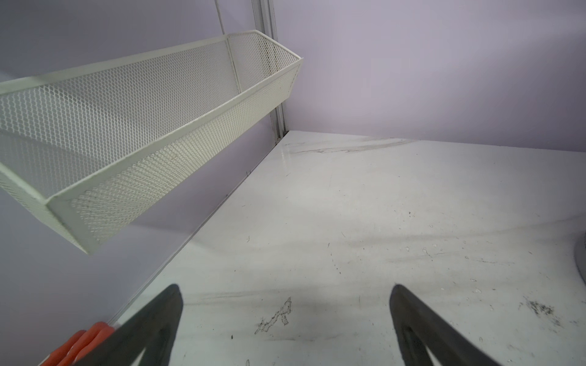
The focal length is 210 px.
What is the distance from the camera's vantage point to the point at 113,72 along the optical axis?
219 millimetres

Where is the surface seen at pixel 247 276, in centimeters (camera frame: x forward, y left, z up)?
(26.3, 5.1, -11.5)

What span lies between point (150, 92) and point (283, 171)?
0.252 metres

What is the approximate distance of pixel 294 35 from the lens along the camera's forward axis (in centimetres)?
46.8

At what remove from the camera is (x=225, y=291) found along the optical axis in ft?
0.828

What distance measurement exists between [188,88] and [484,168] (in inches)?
19.33

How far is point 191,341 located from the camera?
0.216m

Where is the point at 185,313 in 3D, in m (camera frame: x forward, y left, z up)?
(0.239, 0.118, -0.145)

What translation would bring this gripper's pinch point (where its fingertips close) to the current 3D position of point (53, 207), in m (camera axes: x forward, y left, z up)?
(0.007, 0.114, 0.038)

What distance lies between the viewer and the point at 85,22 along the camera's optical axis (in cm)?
20.6

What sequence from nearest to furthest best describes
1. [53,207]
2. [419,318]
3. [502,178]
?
1. [419,318]
2. [53,207]
3. [502,178]

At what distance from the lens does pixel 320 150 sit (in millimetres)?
472

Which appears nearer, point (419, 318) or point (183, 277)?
point (419, 318)

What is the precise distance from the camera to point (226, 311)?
233 mm

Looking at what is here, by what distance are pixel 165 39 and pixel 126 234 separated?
0.814 ft

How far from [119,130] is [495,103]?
1.967 feet

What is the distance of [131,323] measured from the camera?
7.1cm

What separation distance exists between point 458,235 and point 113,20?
469 mm

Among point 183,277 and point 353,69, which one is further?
point 353,69

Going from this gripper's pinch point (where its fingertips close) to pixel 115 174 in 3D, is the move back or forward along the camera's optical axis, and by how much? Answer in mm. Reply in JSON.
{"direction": "forward", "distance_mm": 30}

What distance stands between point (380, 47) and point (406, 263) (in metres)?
0.381

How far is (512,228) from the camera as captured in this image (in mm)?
259

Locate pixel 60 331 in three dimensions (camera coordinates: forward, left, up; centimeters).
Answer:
(22.4, 24.7, -15.5)

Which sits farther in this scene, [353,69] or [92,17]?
[353,69]

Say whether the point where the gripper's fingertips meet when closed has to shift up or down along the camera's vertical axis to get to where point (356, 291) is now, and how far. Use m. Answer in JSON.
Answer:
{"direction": "down", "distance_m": 0.065}

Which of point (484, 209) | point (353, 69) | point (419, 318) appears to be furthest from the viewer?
point (353, 69)

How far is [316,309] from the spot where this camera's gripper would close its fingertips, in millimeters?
153
